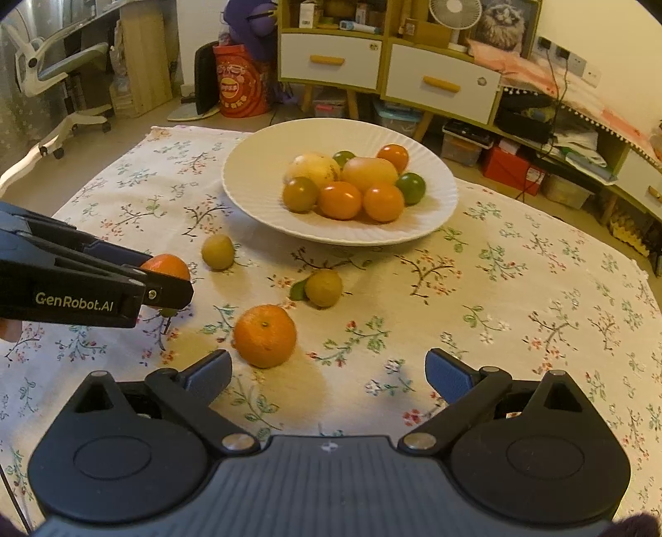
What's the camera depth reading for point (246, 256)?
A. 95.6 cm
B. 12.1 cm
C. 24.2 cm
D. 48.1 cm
C. 24.2 cm
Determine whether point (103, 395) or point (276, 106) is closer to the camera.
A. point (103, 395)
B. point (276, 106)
A. point (103, 395)
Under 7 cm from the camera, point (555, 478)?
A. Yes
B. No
A. Yes
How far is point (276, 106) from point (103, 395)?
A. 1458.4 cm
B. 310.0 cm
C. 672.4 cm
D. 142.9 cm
D. 142.9 cm
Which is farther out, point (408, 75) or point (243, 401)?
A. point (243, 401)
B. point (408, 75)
B. point (408, 75)
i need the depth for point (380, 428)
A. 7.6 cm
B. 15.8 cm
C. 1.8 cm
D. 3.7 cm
B. 15.8 cm
